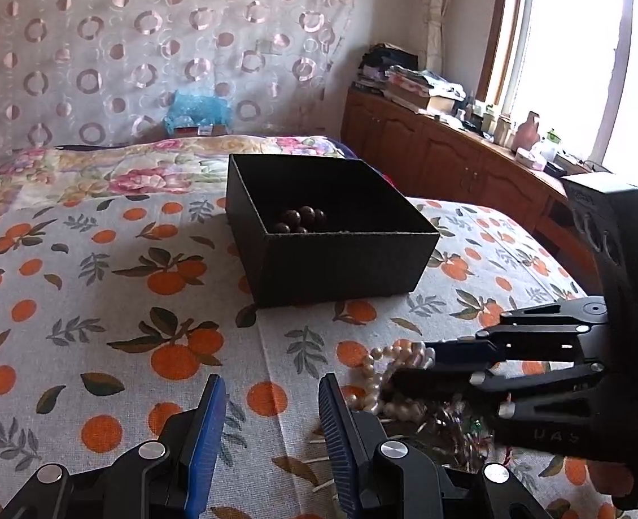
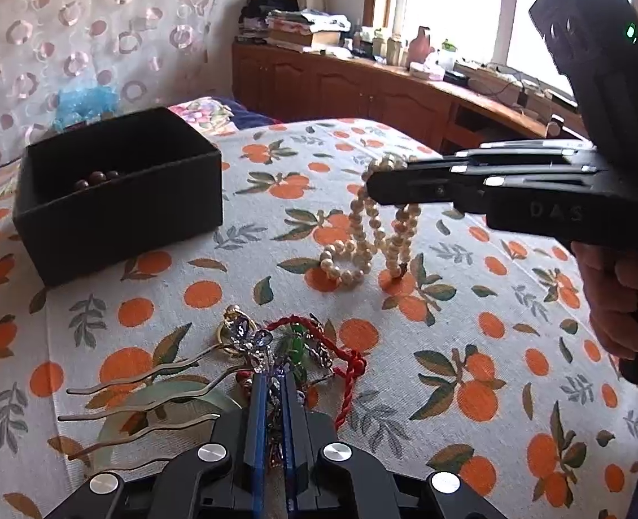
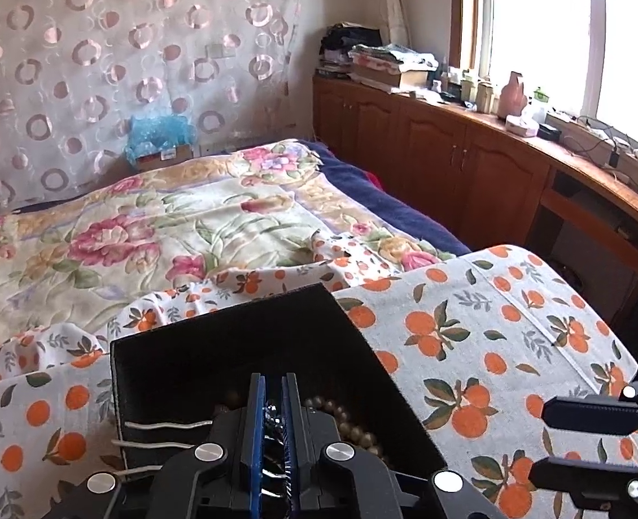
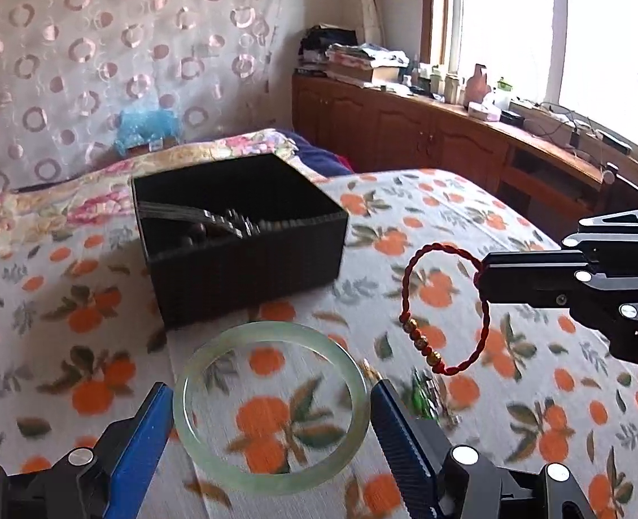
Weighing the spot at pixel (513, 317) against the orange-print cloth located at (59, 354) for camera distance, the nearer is the orange-print cloth located at (59, 354).
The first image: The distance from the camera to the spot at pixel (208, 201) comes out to 12 inches.
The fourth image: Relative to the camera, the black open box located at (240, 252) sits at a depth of 8 inches.
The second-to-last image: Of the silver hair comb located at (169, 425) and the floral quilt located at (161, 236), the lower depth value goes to the silver hair comb.
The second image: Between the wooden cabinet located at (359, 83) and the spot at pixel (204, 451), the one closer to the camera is the spot at pixel (204, 451).
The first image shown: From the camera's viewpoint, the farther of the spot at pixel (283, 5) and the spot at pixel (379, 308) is the spot at pixel (283, 5).
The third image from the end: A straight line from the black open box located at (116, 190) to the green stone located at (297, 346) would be 5 inches long.
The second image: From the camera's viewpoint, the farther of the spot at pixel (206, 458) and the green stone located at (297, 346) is the green stone located at (297, 346).
